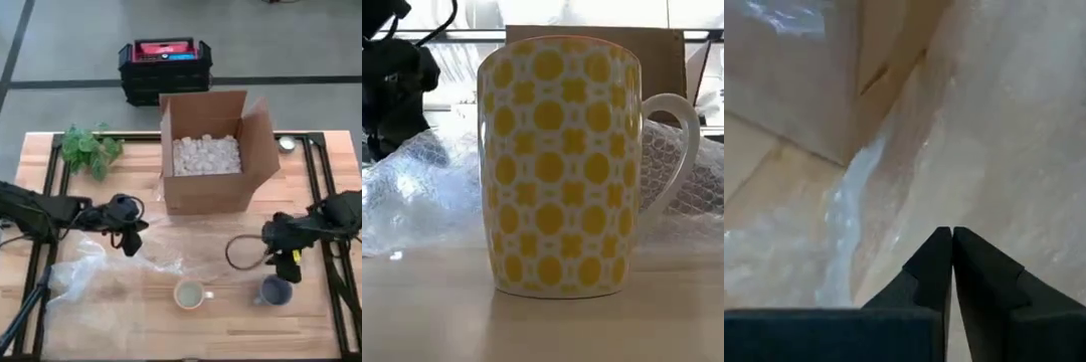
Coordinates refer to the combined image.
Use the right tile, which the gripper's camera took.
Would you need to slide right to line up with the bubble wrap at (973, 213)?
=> yes
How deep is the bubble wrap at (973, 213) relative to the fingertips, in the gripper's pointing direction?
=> 10.5 centimeters
